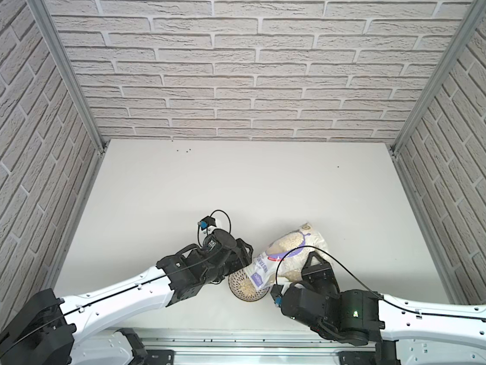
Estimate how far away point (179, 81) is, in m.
1.044
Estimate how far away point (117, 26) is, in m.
0.903
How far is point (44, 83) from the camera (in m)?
0.902
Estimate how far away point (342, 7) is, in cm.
86.1
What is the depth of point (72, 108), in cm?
106.5
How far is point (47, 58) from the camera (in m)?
0.922
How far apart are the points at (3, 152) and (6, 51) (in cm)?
24.5
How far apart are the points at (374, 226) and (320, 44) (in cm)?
60.4
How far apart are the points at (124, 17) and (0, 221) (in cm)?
62.4
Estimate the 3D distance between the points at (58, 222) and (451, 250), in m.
1.227
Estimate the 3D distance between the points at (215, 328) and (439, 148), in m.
0.893
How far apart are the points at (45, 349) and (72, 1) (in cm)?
85.7
